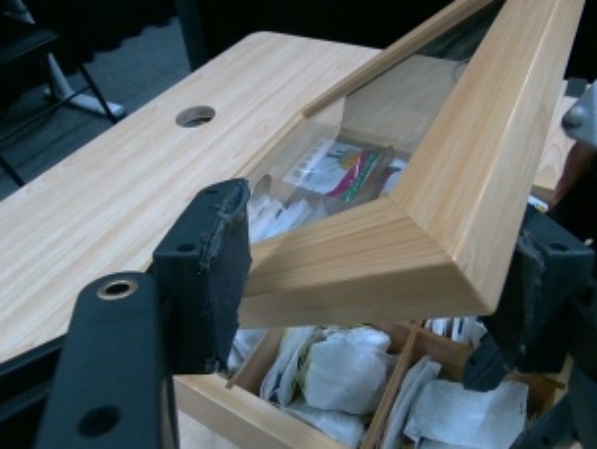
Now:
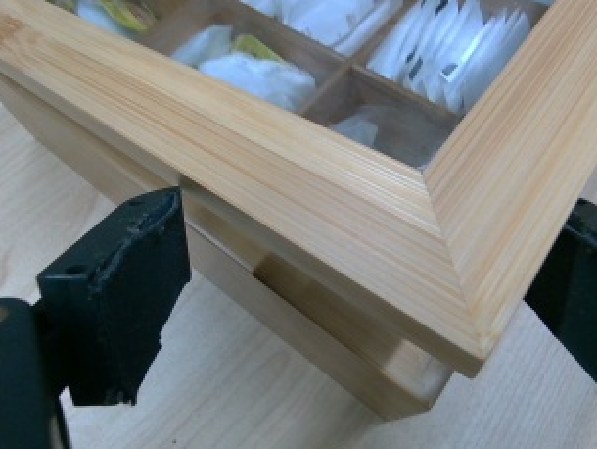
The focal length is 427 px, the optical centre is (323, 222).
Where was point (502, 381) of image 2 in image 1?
out of view
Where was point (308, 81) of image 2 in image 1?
[385, 339]
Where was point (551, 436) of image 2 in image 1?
out of view
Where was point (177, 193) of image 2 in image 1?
on the gripper
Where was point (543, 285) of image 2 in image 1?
on the gripper
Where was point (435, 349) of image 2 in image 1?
on the gripper
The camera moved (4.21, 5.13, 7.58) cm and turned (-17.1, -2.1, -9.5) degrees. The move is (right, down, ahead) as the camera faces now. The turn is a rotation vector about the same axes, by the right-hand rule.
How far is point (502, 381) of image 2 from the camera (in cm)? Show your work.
In image 1: out of view, so can't triangulate
Estimated depth ≈ 17.0 cm
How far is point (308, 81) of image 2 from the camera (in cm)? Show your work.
In image 1: (385, 339)
Lens distortion: small
Corrected for the turn = (385, 339) rotated by (17.1, 2.1, 9.5) degrees = (389, 219)
Shift in y = 219 − 81 = 138 px
Pixels from centre = 219 − 222 = -3 px
Depth = (focal length × move down − pixels from centre × move ahead) ÷ shift = (427 × 5.13 − (-3) × 7.58) ÷ 138 = (2190.51 − (-22.74)) ÷ 138 = 2213.25 ÷ 138 = 16.0 cm
